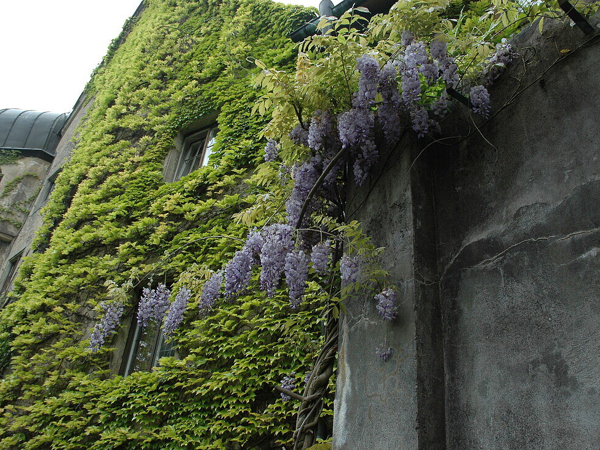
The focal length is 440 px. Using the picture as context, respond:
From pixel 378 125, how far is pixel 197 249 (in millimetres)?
3645

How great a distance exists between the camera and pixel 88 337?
5944 millimetres

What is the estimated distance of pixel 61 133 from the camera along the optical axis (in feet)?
48.7

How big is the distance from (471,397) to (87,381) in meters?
4.93

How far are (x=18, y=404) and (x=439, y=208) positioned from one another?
251 inches

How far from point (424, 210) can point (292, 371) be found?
2184 millimetres

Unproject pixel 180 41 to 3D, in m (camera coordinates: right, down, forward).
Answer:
(-2.45, -3.77, 9.14)

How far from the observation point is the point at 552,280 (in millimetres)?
1546

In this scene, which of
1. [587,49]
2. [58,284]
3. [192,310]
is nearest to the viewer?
[587,49]

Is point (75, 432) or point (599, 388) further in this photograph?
point (75, 432)

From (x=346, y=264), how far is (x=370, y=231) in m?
0.24

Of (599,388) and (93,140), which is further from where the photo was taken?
(93,140)

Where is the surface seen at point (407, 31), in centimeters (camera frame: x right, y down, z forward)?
(52, -93, 213)

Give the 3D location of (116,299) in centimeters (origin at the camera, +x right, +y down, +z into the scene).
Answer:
(-170, 69, 413)

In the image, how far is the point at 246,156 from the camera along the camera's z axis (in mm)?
5814

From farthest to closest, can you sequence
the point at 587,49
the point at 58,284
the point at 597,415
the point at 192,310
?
the point at 58,284
the point at 192,310
the point at 587,49
the point at 597,415

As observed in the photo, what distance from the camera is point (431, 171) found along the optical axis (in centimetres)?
214

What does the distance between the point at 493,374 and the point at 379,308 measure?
1.58 feet

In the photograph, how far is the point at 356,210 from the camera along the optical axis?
7.66 feet

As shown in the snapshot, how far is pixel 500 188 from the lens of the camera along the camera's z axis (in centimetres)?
182

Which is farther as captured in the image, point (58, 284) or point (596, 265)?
point (58, 284)

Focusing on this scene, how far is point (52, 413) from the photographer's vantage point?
5253 millimetres

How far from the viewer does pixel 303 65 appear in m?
2.54
